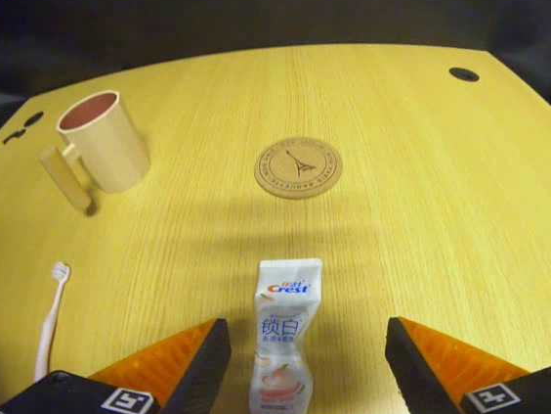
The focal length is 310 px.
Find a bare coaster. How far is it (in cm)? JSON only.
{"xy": [298, 166], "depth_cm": 34.9}
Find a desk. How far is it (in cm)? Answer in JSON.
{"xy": [457, 220], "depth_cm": 28.4}
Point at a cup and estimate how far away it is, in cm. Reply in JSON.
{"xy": [103, 142], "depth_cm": 27.2}
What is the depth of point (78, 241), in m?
0.280
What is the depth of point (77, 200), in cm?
26.3
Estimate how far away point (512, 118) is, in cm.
39.4
